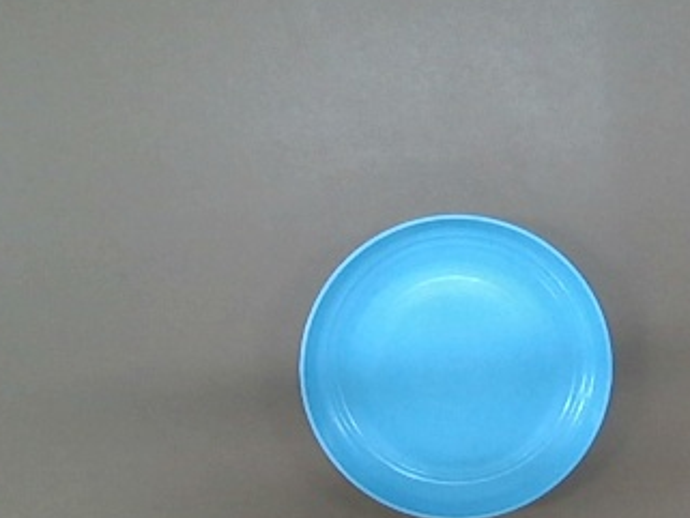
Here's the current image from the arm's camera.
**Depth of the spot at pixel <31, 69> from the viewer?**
About 56.1cm.

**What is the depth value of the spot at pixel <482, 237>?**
About 52.3cm.

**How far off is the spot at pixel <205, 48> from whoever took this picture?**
About 54.8cm.

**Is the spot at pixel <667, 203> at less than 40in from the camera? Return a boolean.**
True

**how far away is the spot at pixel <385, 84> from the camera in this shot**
About 53.7cm.

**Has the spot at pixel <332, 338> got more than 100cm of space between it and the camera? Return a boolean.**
False

